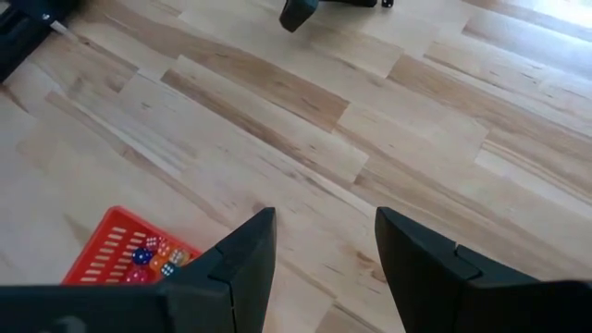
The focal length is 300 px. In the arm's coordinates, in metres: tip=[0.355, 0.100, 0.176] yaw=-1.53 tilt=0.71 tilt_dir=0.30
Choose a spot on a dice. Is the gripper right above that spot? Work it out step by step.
Dice: at (139, 276)
Going straight down, the gripper lands at: (356, 248)
Offset right in the picture ~ -0.213 m
Offset up in the picture ~ -0.026 m
Picture right, in the arm's axes = (cos(yaw), sin(yaw)) = (cos(-1.53), sin(-1.53)) = (0.041, -0.999)
Picture up, in the arm's axes = (-sin(yaw), cos(yaw)) = (0.999, 0.041)
Move = offset right * picture right + offset up * picture up = -0.213 * (0.041, -0.999) + (-0.026) * (0.999, 0.041) = (-0.035, 0.212) m
New position = tip + move = (0.355, 0.100) + (-0.035, 0.212) = (0.320, 0.312) m
Distance to move = sqrt((-0.035)**2 + 0.212**2) = 0.215 m
Lined up (within 0.02 m)? 0.215 >= 0.02, so no
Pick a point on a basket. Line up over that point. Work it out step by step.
Basket: at (104, 264)
Going straight down, the gripper lands at: (356, 248)
Offset right in the picture ~ -0.235 m
Offset up in the picture ~ -0.015 m
Picture right, in the arm's axes = (cos(yaw), sin(yaw)) = (cos(-1.53), sin(-1.53)) = (0.041, -0.999)
Picture up, in the arm's axes = (-sin(yaw), cos(yaw)) = (0.999, 0.041)
Move = offset right * picture right + offset up * picture up = -0.235 * (0.041, -0.999) + (-0.015) * (0.999, 0.041) = (-0.025, 0.234) m
New position = tip + move = (0.355, 0.100) + (-0.025, 0.234) = (0.330, 0.334) m
Distance to move = sqrt((-0.025)**2 + 0.234**2) = 0.235 m
Already lined up (within 0.02 m)? 0.235 >= 0.02, so no
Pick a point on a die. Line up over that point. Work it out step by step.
Die: at (142, 254)
Going straight down, the gripper lands at: (356, 248)
Offset right in the picture ~ -0.211 m
Offset up in the picture ~ -0.006 m
Picture right, in the arm's axes = (cos(yaw), sin(yaw)) = (cos(-1.53), sin(-1.53)) = (0.041, -0.999)
Picture up, in the arm's axes = (-sin(yaw), cos(yaw)) = (0.999, 0.041)
Move = offset right * picture right + offset up * picture up = -0.211 * (0.041, -0.999) + (-0.006) * (0.999, 0.041) = (-0.015, 0.211) m
New position = tip + move = (0.355, 0.100) + (-0.015, 0.211) = (0.340, 0.311) m
Distance to move = sqrt((-0.015)**2 + 0.211**2) = 0.212 m
Already lined up (within 0.02 m)? 0.212 >= 0.02, so no
